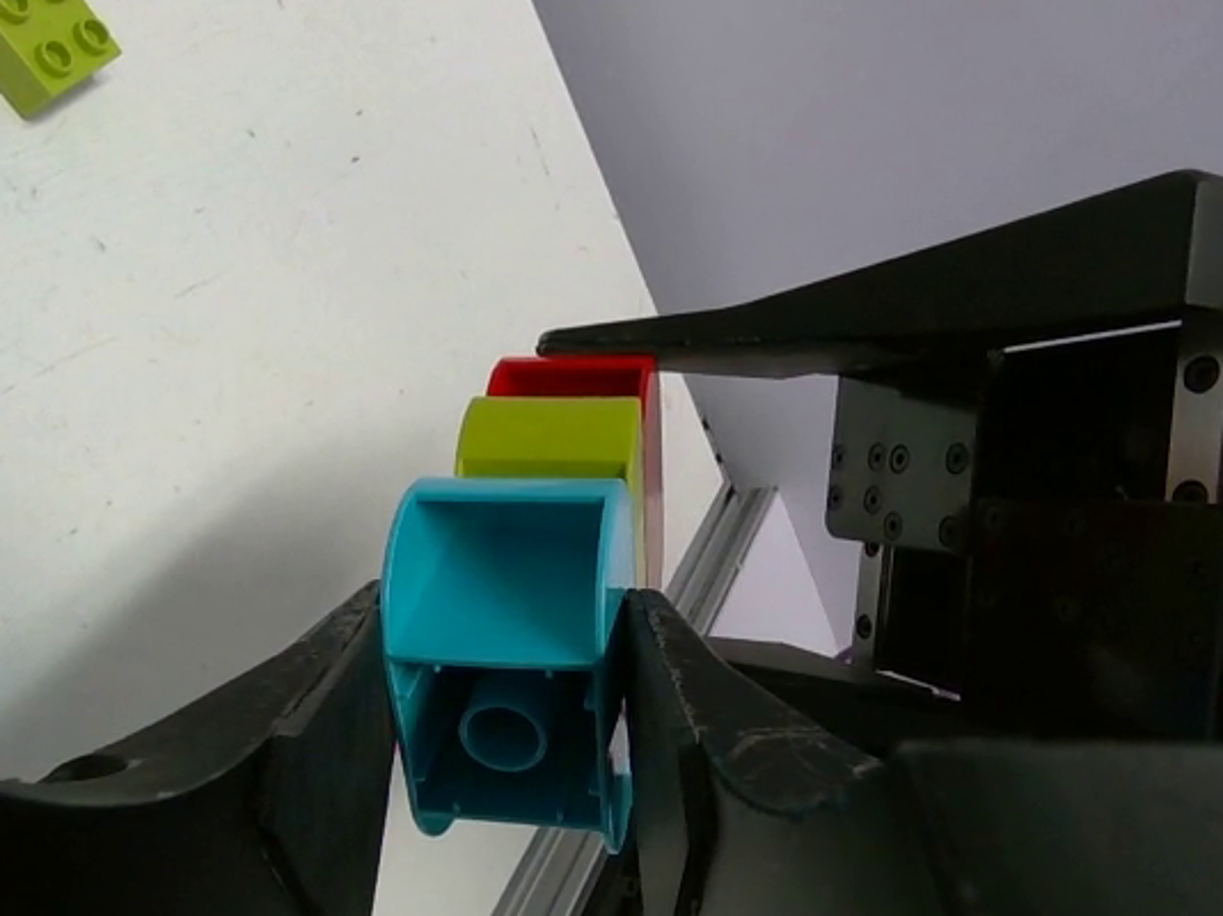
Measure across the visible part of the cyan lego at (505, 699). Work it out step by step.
Real span ≈ 5.5 cm
Edges: (504, 819), (508, 478)
Span in the image = sqrt((508 - 504)^2 + (819 - 478)^2) = 341 px
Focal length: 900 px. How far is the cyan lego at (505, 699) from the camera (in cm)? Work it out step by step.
Distance = focal length * real span / span in the image = 900 * 5.5 / 341 = 14.5 cm
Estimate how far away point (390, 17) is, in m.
0.401
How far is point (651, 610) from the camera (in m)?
0.129
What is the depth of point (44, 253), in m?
0.269
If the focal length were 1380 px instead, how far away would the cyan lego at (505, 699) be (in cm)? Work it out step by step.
Distance = focal length * real span / span in the image = 1380 * 5.5 / 341 = 22.3 cm
